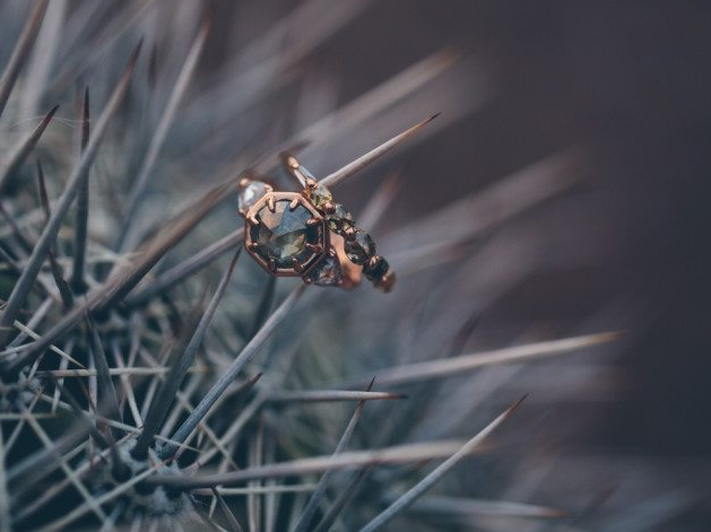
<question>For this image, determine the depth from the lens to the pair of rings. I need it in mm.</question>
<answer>134 mm</answer>
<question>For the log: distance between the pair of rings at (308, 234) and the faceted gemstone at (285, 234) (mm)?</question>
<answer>3 mm</answer>
